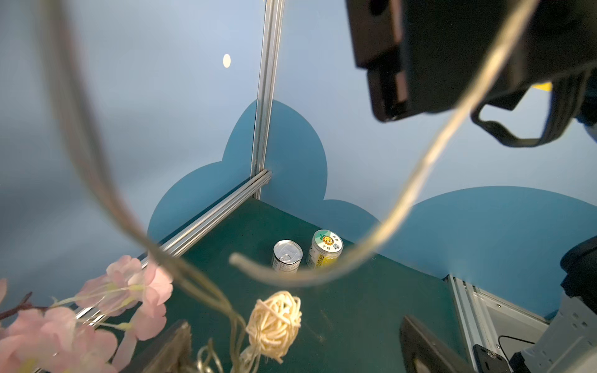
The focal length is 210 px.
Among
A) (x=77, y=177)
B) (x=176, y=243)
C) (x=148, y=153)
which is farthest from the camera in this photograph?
(x=176, y=243)

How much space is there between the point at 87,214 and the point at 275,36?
0.546 meters

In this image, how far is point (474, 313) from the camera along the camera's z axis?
57.9cm

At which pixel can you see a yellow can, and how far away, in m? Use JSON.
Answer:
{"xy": [326, 249], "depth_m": 0.544}

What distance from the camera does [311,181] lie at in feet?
2.334

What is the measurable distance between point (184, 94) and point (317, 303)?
1.632ft

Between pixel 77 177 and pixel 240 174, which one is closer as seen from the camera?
pixel 77 177

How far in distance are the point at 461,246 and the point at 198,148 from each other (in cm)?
76.2

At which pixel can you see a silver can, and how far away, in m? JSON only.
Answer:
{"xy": [286, 256], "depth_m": 0.522}

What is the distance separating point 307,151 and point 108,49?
1.625 feet

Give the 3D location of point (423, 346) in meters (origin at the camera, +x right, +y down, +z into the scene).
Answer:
(0.047, 0.050, 0.076)

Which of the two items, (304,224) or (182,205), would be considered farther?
(304,224)

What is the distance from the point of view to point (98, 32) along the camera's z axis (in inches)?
9.67

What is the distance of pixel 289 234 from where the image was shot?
2.093 feet

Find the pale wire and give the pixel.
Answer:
[420,168]

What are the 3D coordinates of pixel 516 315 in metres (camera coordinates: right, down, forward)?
(0.652, 0.318, 0.612)

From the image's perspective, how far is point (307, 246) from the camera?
24.53 inches

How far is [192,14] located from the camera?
1.124 ft

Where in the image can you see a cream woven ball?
(275, 322)

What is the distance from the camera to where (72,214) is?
29.0 cm

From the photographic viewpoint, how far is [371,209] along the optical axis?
67.1 cm
